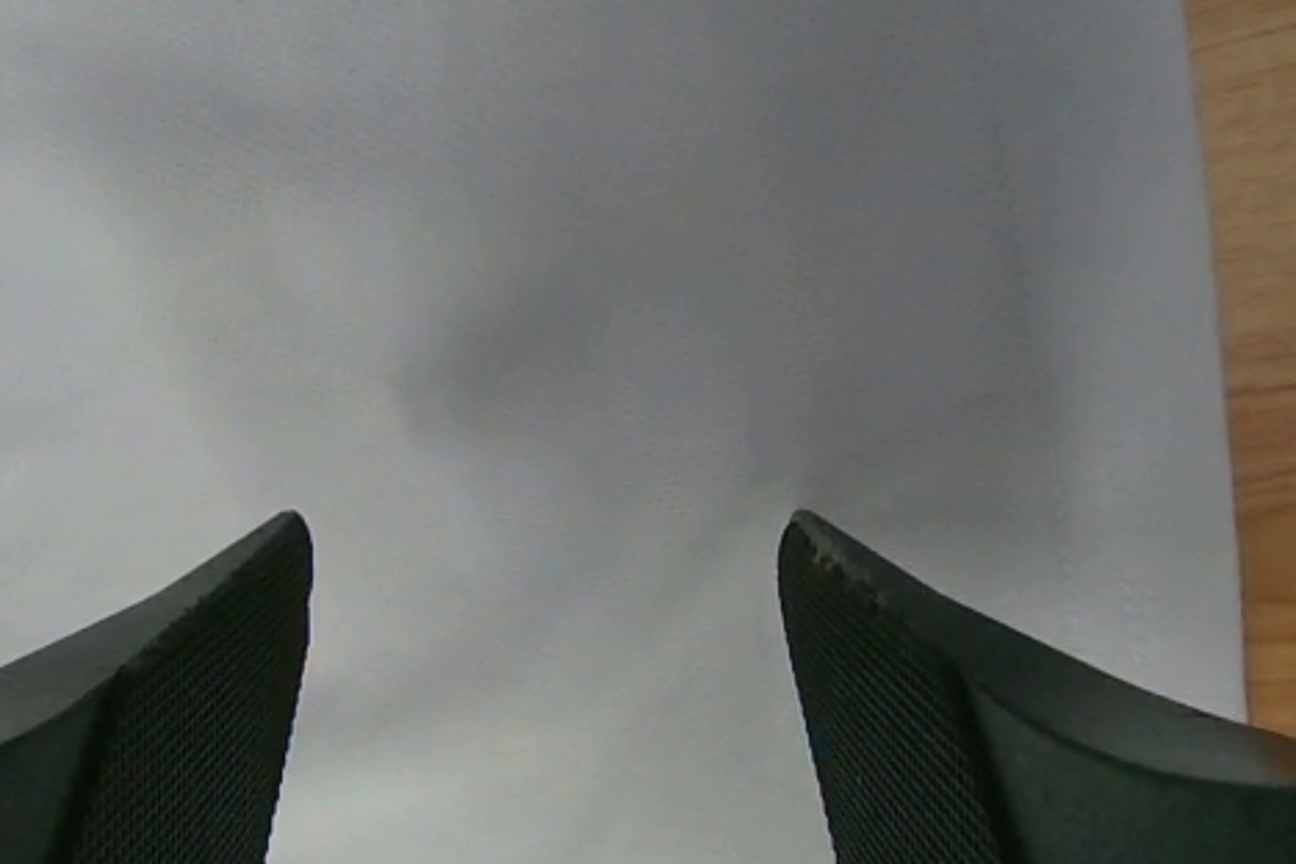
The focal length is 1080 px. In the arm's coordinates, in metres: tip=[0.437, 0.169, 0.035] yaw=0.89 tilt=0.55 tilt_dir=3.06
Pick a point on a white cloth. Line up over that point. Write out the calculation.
White cloth: at (533, 164)
Going straight down, the gripper lands at: (585, 492)
Error right in the picture ≈ -0.007 m
Error up in the picture ≈ 0.050 m
Picture right, in the arm's axes = (cos(yaw), sin(yaw)) = (cos(0.89), sin(0.89)) = (0.629, 0.777)
Picture up, in the arm's axes = (-sin(yaw), cos(yaw)) = (-0.777, 0.629)
Move = error right × picture right + error up × picture up = -0.007 × (0.629, 0.777) + 0.050 × (-0.777, 0.629) = (-0.043, 0.026) m
Target = tip + move = (0.437, 0.169) + (-0.043, 0.026) = (0.394, 0.195) m
Length of the move = √((-0.043)² + 0.026²) = 0.050 m
Already lined up (within 0.02 m)? 0.050 ≥ 0.02, so no
